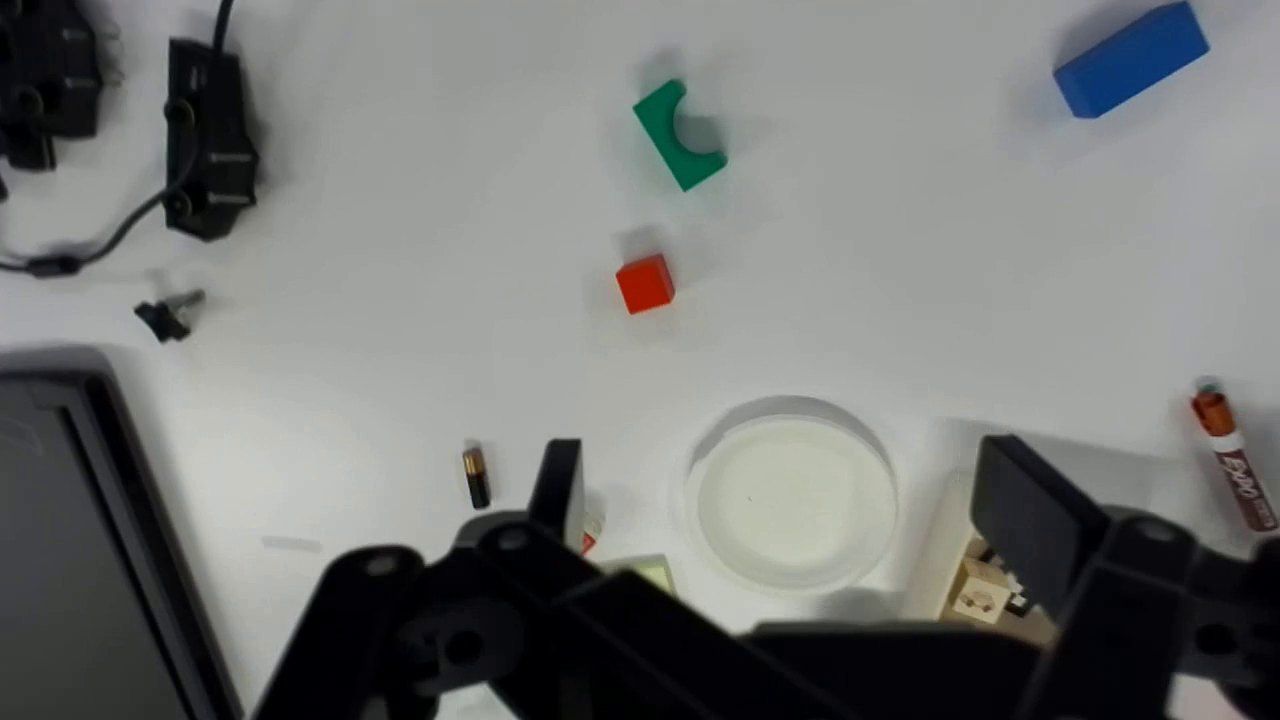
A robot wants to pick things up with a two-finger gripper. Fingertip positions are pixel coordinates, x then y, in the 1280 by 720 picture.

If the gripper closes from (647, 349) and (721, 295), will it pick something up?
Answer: No

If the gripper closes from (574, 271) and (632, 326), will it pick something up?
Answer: No

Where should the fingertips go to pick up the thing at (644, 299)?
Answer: [[614, 290], [684, 269]]

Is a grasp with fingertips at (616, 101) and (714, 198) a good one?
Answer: Yes

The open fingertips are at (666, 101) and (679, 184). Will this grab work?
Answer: No

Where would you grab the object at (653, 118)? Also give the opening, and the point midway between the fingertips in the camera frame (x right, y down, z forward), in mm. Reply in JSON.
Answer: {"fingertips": [[648, 157], [697, 124]], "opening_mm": 37, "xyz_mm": [17, -140, 459]}

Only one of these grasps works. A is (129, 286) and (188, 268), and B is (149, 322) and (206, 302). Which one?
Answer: B

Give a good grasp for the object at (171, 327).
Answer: [[146, 277], [215, 345]]

